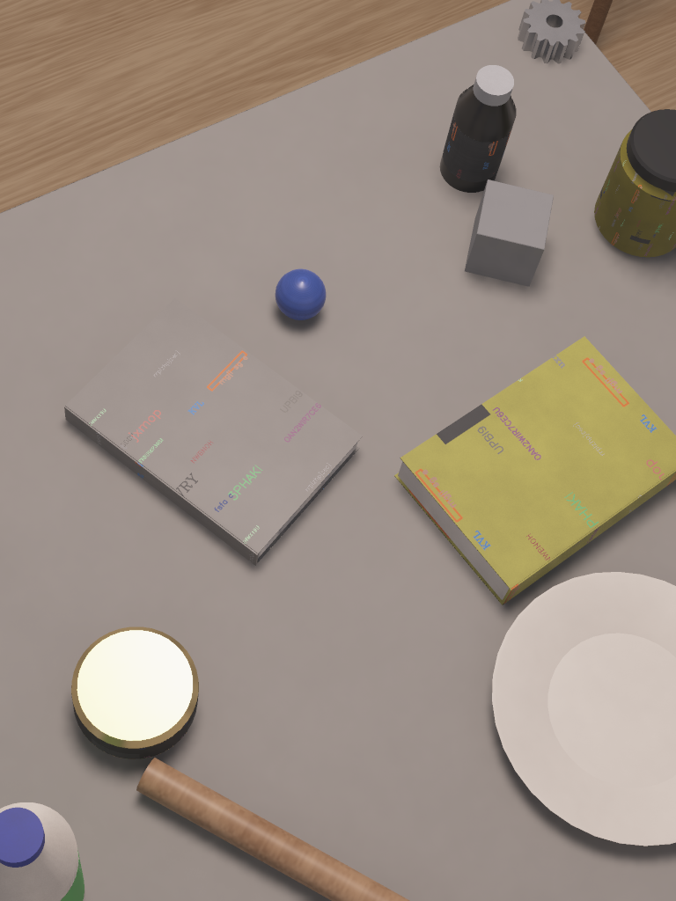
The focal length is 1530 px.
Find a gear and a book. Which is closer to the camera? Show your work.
Gear: pixel (551, 30), depth ≈ 134.2 cm
Book: pixel (541, 468), depth ≈ 113.8 cm
Depths: 113.8 < 134.2
Closer to the camera: book
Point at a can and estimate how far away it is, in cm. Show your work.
Pixel: (135, 692)
Edges: (135, 626), (135, 758)
Size in pixels = 758 - 626 = 132 px
Real size ≈ 8.8 cm
Depth = focal length · real size / size in pixels = 1530 · 8.8 / 132 = 102.0 cm
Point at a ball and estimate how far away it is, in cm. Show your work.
Pixel: (300, 294)
Edges: (275, 294), (326, 294)
Size in pixels = 326 - 275 = 51 px
Real size ≈ 3.9 cm
Depth = focal length · real size / size in pixels = 1530 · 3.9 / 51 = 117.0 cm
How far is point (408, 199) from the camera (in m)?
1.273
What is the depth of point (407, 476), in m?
1.143
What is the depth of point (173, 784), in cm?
100.9
